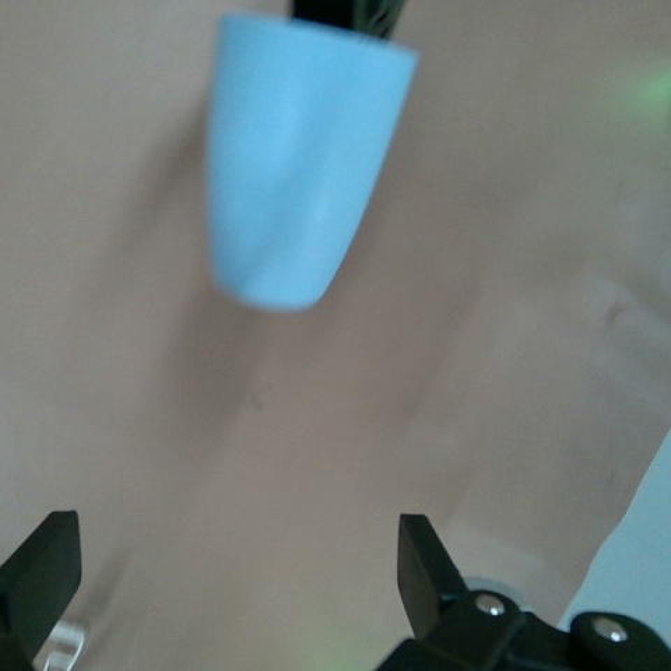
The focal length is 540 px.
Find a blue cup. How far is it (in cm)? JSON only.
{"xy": [311, 94], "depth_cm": 18.8}
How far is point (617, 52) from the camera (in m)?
0.618
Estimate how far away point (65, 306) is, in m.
0.514
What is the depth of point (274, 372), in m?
0.570
